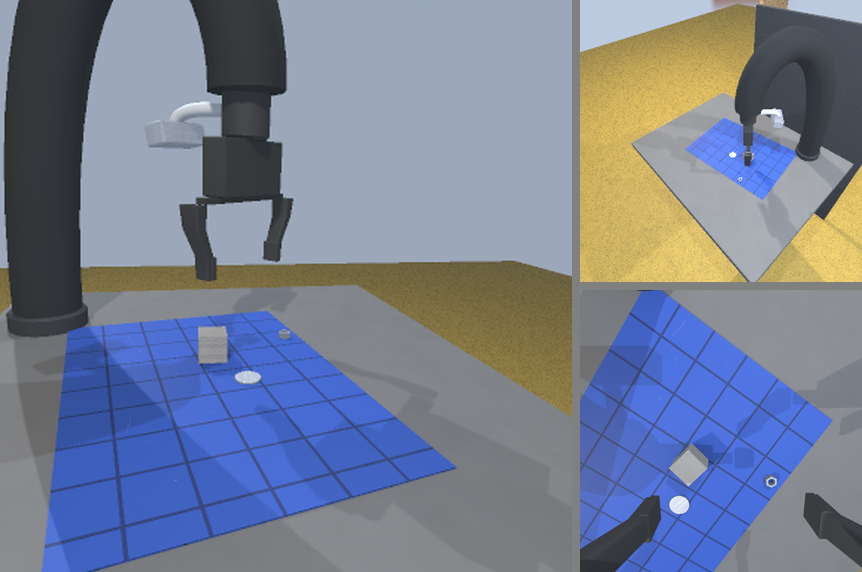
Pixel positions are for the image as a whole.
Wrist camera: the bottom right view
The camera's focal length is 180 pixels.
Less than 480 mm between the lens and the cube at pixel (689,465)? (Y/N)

Y

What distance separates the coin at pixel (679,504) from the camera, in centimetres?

About 23.3 cm

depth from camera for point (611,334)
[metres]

About 0.199 m

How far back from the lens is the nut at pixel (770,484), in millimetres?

About 230 mm

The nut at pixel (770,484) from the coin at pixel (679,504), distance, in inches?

About 4.7 in

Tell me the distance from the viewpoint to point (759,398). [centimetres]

About 21.4 cm

